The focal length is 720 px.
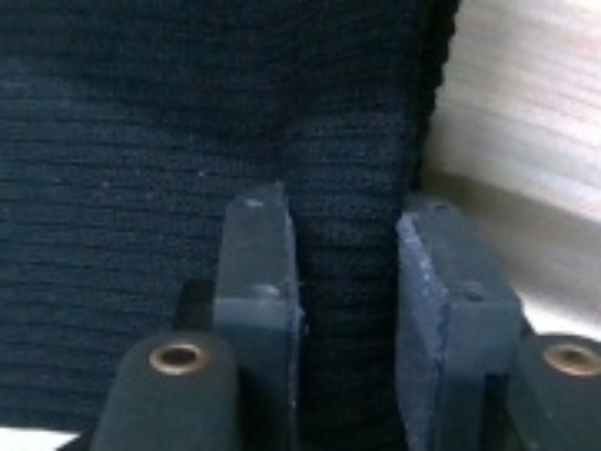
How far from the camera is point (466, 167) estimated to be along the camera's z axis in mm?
120

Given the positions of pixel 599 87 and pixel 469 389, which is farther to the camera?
pixel 599 87

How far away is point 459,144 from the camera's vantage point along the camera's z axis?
12.0 cm

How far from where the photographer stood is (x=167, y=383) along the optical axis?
65 millimetres

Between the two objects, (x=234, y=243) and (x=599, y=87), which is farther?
(x=599, y=87)

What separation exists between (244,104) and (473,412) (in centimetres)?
5.4

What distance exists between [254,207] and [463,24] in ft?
0.177

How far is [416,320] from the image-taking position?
0.081 meters

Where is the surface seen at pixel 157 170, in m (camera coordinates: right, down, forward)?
(-0.022, -0.008, 0.108)

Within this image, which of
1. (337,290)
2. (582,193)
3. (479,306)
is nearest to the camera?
(479,306)

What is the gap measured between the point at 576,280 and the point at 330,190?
49 mm

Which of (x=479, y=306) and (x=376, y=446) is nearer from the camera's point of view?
(x=479, y=306)

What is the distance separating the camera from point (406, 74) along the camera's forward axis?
0.302 feet

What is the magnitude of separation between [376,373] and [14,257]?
0.059m

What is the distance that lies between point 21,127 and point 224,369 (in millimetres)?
69

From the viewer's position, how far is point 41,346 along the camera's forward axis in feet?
0.354

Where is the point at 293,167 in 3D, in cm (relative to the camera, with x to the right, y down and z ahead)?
(-0.1, -0.8, 9.7)

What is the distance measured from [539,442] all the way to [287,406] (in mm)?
25

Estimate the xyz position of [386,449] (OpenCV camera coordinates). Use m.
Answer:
(0.011, 0.029, 0.094)

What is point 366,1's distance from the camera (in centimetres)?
9.5

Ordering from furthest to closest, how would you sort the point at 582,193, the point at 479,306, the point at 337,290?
the point at 582,193 → the point at 337,290 → the point at 479,306

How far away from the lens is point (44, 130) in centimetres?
11.4

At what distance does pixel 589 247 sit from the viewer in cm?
11.7
